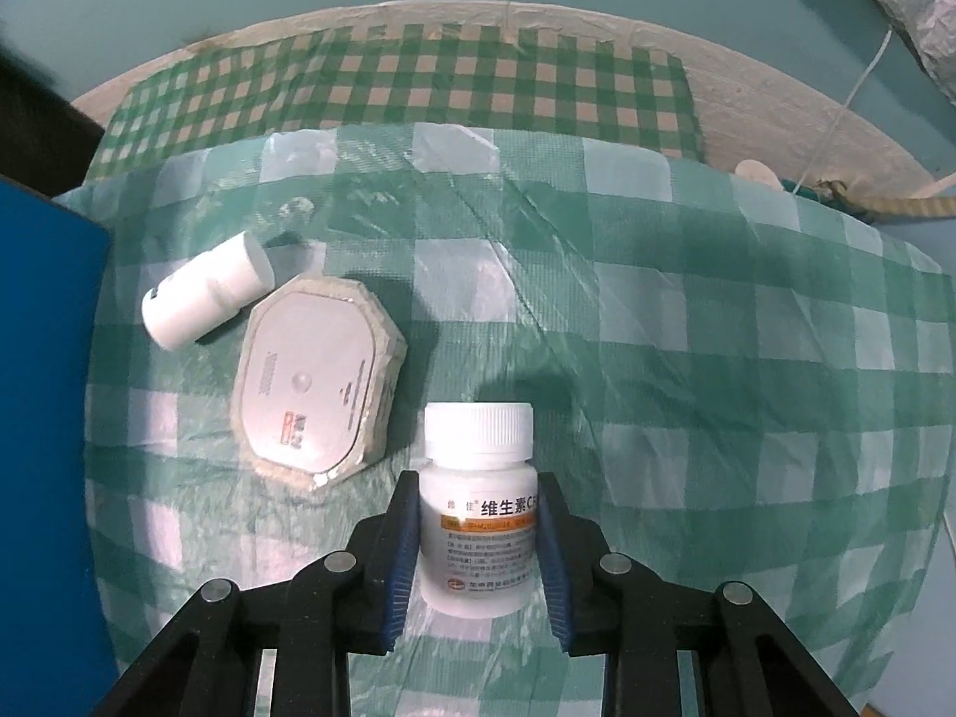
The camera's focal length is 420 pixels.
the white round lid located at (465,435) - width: 1.5cm
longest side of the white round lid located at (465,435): 2.8cm
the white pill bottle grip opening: 2.9cm
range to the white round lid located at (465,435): 10.1cm
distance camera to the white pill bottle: 9.7cm
